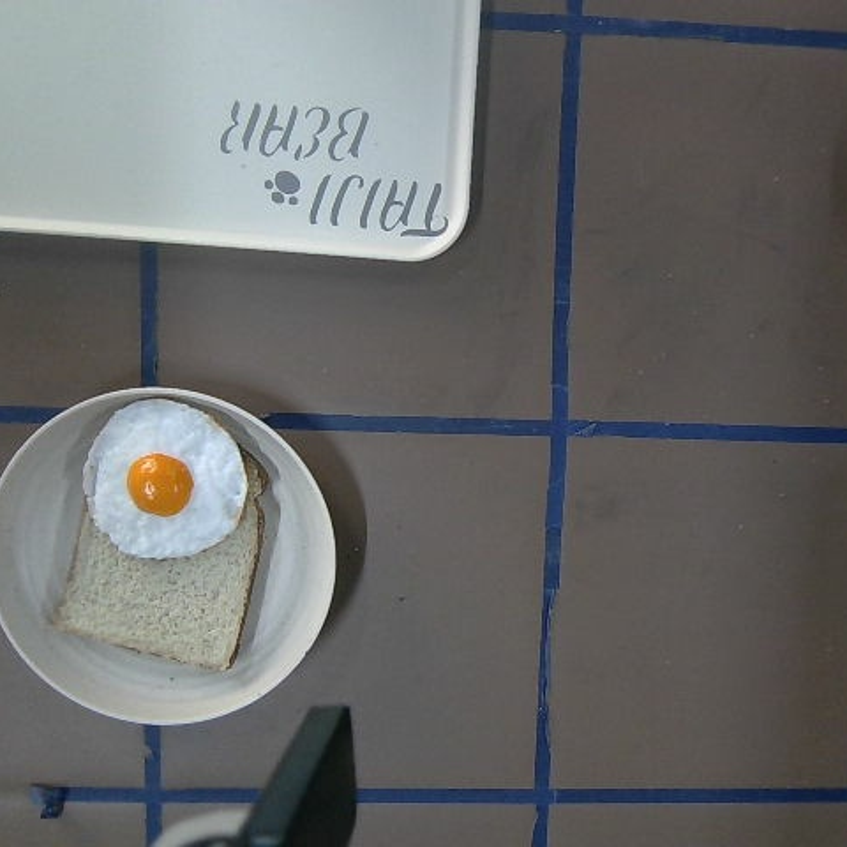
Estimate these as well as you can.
Q1. Image-space vertical direction needed to move the bread near (x=177, y=609) onto the fried egg near (x=163, y=475): up or down?
A1. Up.

Q2. In the image, does the plate near (x=122, y=683) appear up or down from the fried egg near (x=163, y=475)?
A2. Down.

Q3. Which way along the left-right axis of the frame is the plate near (x=122, y=683) from the hand?
A3. Left.

Q4. Should the robot move its gripper left or right to get away from the bread near (x=177, y=609)?
A4. Right.

Q5. State whether the gripper appears to the left or right of the fried egg near (x=163, y=475) in the photo.
A5. Right.

